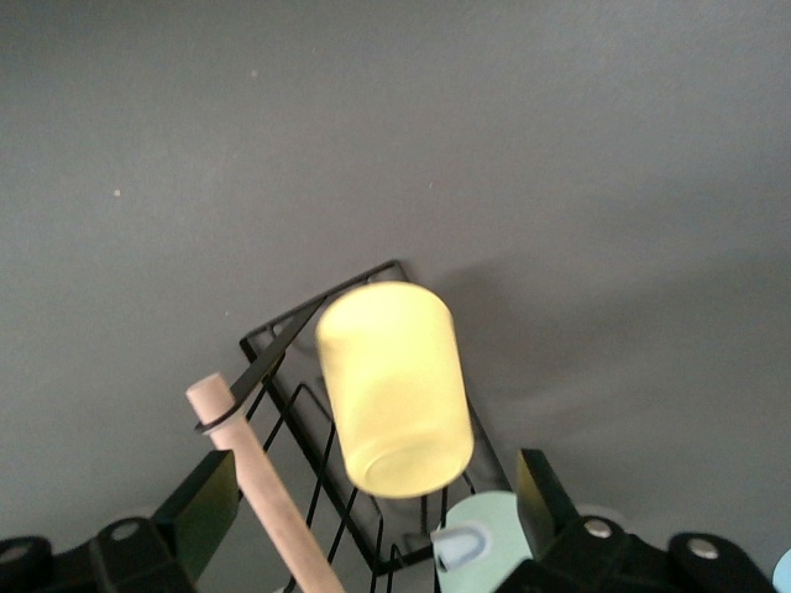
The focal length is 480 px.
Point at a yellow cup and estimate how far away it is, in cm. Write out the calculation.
Position in the image: (386, 339)
Endpoints: (376, 283), (413, 496)
Size in the image = √((413 − 376)² + (496 − 283)²) = 216 px
Physical size ≈ 10.6 cm
Depth = focal length × physical size / size in the image = 480 × 10.6 / 216 = 23.6 cm
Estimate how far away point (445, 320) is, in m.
0.251
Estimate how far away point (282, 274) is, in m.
0.345
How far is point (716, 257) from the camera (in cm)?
32.9
